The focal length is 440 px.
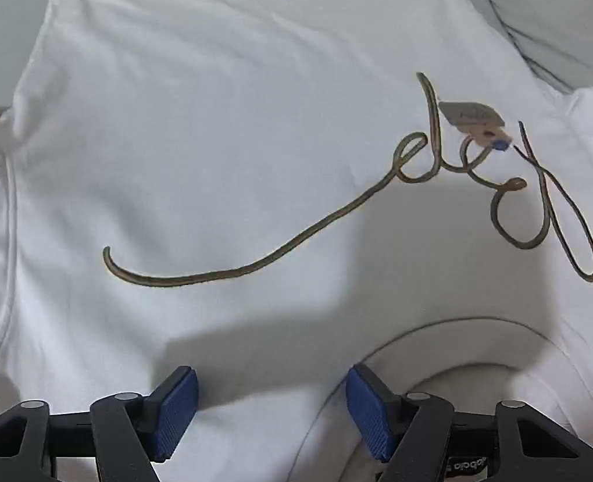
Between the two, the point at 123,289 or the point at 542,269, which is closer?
the point at 123,289

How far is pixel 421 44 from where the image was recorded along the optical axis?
32.4cm

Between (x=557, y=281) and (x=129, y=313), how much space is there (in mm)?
201

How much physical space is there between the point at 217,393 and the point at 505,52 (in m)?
0.351

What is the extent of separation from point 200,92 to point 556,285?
0.239 meters

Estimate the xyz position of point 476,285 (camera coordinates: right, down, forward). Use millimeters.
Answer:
(82, 19, 185)

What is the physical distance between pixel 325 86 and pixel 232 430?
219 mm

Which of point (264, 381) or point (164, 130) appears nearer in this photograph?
point (264, 381)

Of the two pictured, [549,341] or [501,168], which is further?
[501,168]

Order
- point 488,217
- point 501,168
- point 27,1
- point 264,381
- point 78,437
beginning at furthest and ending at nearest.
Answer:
point 27,1 → point 501,168 → point 488,217 → point 264,381 → point 78,437

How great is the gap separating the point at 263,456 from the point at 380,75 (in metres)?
0.254

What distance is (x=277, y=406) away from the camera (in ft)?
0.502

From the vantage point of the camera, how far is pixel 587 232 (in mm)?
208

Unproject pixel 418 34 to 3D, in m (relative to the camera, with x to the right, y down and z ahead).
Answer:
(0.105, -0.178, 0.334)

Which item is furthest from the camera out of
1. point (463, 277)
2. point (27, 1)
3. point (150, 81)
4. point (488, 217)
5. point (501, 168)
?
point (27, 1)

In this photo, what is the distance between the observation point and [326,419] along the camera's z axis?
0.496ft

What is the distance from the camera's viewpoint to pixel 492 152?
0.243 meters

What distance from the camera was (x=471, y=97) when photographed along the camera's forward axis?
28.0 cm

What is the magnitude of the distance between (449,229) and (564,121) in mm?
162

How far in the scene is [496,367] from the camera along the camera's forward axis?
0.164 metres

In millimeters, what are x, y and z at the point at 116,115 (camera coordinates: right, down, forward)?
(-113, -82, 254)

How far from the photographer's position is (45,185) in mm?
189

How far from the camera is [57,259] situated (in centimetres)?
17.4
